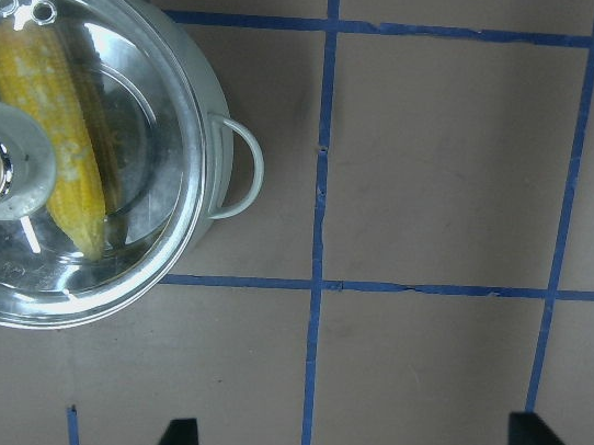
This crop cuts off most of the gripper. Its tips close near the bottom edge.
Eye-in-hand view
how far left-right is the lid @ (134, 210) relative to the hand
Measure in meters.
Looks like 0.16 meters to the left.
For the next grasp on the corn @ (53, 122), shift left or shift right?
My answer: left.
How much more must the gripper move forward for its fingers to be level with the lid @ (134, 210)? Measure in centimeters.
Still 27 centimeters.
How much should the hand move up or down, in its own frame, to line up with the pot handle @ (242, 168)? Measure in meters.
Shift 0.10 meters up.
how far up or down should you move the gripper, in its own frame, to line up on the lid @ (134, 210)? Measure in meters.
In the gripper frame, the vertical correction needed to align with the lid @ (134, 210) is 0.06 meters up.
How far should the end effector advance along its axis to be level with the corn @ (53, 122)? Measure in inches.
9 inches forward.
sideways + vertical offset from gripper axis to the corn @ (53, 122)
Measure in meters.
It's 0.20 meters to the left and 0.13 meters up.
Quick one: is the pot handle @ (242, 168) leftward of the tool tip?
yes
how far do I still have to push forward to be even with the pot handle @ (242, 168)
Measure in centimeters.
Approx. 32 centimeters.
